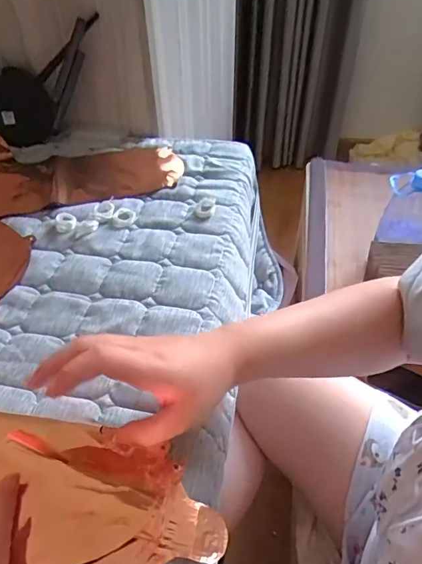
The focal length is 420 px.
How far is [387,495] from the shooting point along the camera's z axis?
0.30 meters

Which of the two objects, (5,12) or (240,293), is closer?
(240,293)

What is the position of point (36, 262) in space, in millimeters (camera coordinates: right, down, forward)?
(-215, -23, 518)

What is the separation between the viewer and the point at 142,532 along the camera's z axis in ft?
0.98

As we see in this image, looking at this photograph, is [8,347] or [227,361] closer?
[227,361]

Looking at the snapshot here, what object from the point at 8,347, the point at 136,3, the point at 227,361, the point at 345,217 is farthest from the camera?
the point at 345,217

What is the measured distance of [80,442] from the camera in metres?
0.35

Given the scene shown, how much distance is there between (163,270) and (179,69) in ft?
1.64

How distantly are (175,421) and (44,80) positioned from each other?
59.4cm

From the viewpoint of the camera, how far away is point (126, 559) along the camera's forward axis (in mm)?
289

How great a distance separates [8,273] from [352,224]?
85.2 cm

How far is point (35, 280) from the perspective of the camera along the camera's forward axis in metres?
0.50

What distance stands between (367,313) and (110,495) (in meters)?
0.28

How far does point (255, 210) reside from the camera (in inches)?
30.03

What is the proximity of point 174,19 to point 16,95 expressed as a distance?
0.29 meters

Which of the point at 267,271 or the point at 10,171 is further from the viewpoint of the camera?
the point at 267,271

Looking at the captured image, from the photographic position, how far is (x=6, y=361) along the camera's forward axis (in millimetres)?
421

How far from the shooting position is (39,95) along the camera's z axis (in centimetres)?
67.8

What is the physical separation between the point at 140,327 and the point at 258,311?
0.37 metres

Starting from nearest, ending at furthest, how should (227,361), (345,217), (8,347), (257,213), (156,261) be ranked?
(227,361) → (8,347) → (156,261) → (257,213) → (345,217)

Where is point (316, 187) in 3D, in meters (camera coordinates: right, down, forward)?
(0.286, -0.254, 1.187)

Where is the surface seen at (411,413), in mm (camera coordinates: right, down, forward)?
(269, 176, 561)

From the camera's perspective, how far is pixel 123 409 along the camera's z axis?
1.250ft
